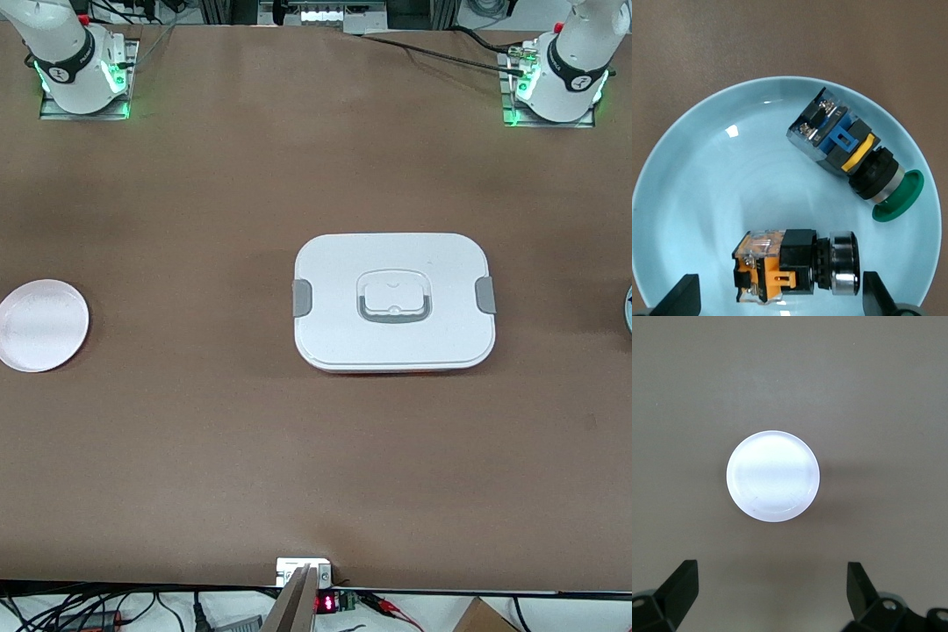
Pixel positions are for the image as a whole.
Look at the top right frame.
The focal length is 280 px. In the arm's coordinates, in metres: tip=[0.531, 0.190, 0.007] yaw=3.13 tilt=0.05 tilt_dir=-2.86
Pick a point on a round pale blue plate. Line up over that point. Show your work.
Round pale blue plate: at (685, 179)
Spot straight below the gripper: (782, 278)
Gap right in the picture ≈ -0.061 m
Gap up in the picture ≈ 0.059 m
Picture right, in the arm's axes = (cos(yaw), sin(yaw)) = (cos(3.13), sin(3.13)) = (-1.000, 0.012)
Picture up, in the arm's axes = (-sin(yaw), cos(yaw)) = (-0.012, -1.000)
Move = gap right · picture right + gap up · picture up = -0.061 · (-1.000, 0.012) + 0.059 · (-0.012, -1.000) = (0.060, -0.060) m
Goal = tip + move = (0.531, 0.190) + (0.060, -0.060) = (0.591, 0.130) m
Distance to move = √(0.060² + (-0.060)²) = 0.085 m
Lined up before the move (within 0.02 m)? 0.085 ≥ 0.02, so no
